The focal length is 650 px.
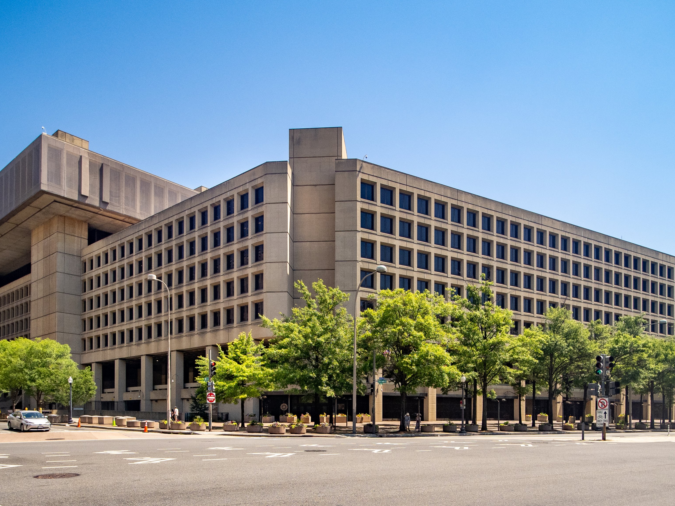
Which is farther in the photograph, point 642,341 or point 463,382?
point 642,341

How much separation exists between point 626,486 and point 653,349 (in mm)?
55326

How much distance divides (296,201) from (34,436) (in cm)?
3281

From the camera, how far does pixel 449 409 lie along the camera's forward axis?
69466 mm

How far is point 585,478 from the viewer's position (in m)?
15.8

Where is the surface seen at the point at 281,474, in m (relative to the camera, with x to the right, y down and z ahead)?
(-1.40, 5.56, 16.21)

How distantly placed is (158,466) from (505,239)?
6209 cm

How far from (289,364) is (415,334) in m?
9.03

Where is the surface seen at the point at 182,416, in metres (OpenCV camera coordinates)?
(-16.84, 17.78, 70.25)

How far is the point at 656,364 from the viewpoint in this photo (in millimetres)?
62793

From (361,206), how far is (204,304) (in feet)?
66.7

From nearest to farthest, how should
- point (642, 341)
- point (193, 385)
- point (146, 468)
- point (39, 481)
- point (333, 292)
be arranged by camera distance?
point (39, 481), point (146, 468), point (333, 292), point (642, 341), point (193, 385)

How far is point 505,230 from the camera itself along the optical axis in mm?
75460

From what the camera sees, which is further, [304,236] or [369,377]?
[304,236]

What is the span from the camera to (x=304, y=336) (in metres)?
45.1

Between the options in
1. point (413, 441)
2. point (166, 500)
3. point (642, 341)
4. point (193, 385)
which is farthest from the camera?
point (193, 385)

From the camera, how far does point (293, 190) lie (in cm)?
6356

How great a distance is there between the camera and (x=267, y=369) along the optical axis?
4534 centimetres

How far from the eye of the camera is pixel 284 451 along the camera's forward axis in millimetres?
24939

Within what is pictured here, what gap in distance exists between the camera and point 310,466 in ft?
60.2

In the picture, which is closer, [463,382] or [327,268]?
[463,382]

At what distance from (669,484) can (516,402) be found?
64387mm

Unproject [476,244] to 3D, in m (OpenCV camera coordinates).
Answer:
(15.48, -0.99, 72.12)
